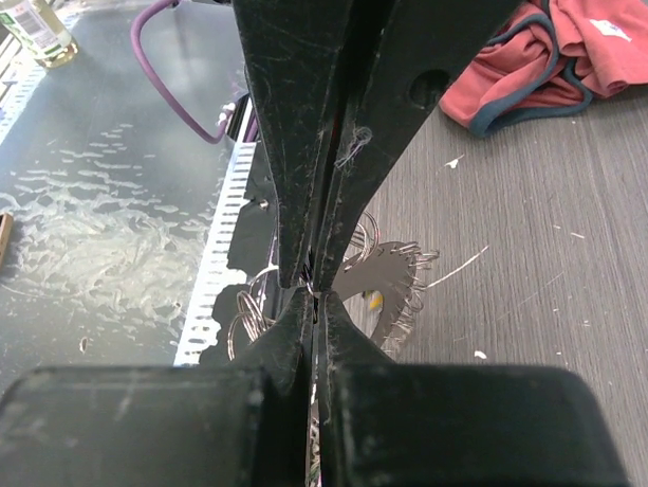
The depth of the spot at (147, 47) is 0.596 m.
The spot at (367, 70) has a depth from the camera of 0.080 m.
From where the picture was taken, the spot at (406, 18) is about 0.069 m away.
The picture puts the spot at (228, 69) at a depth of 0.538 m.
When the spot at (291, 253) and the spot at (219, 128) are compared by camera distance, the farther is the spot at (219, 128).
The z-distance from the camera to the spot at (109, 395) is 0.033 m.
